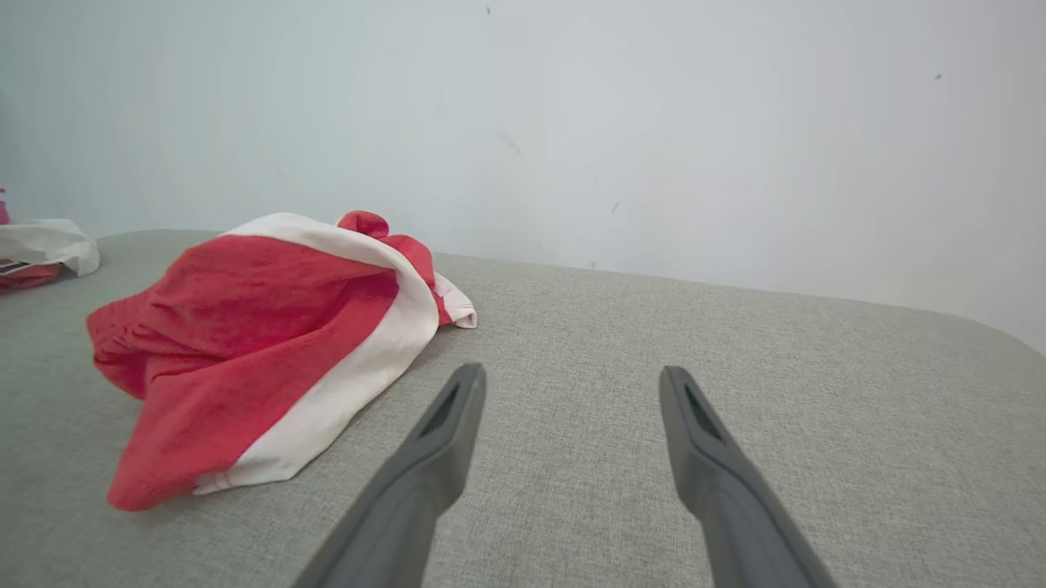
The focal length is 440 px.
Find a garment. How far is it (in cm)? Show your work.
Location: (291, 313)
Edge pixels: (190, 250), (322, 451)
Size in the image = √((322 - 190)² + (451 - 250)²) = 240 px
Real size ≈ 10.3 cm
Depth = focal length · real size / size in the image = 440 · 10.3 / 240 = 18.9 cm
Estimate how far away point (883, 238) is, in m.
0.603
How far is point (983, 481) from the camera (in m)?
0.221
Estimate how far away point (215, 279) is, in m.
0.184
